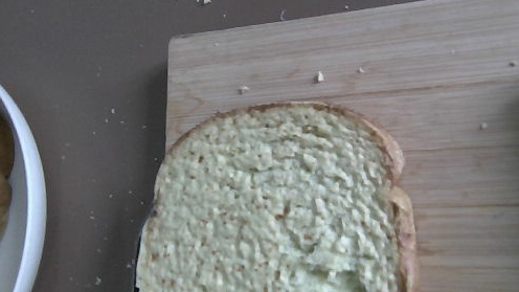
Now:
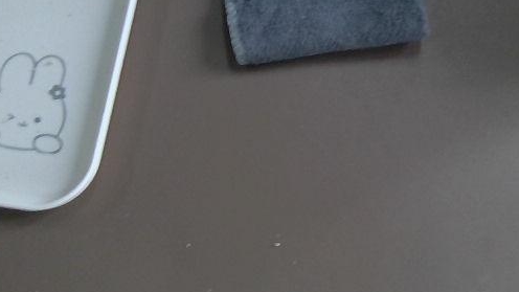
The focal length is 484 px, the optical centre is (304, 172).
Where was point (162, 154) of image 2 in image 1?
out of view
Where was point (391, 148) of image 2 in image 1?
out of view
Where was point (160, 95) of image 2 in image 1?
out of view
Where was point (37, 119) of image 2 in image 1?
out of view
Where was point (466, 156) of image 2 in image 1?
out of view
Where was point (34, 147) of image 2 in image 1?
out of view
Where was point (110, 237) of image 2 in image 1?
out of view
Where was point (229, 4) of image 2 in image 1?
out of view
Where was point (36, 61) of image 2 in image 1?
out of view
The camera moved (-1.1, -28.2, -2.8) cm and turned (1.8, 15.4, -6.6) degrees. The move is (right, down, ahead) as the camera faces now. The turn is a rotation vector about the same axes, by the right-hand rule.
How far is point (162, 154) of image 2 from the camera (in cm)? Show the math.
Same point in image 1: out of view, so can't triangulate
Depth ≈ 30.0 cm
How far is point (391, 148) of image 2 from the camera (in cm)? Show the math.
Same point in image 1: out of view, so can't triangulate
Depth ≈ 30.0 cm
